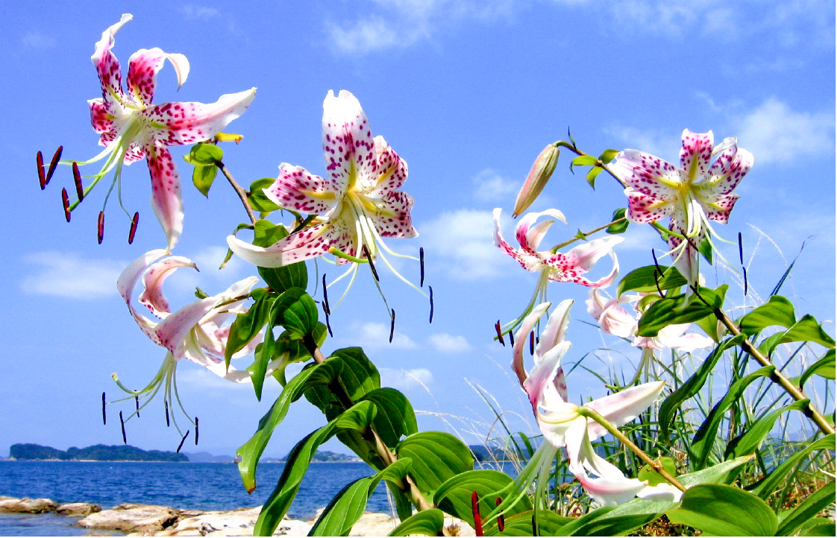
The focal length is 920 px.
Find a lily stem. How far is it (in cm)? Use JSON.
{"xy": [631, 446], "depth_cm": 44.3}
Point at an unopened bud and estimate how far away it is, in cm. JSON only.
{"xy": [536, 178], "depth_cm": 63.2}
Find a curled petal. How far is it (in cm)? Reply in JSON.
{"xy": [194, 118], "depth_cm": 56.2}
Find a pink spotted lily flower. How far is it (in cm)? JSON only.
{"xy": [150, 124], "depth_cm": 58.5}
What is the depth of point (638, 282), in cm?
67.5
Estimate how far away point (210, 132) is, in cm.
55.9
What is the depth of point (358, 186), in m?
0.58
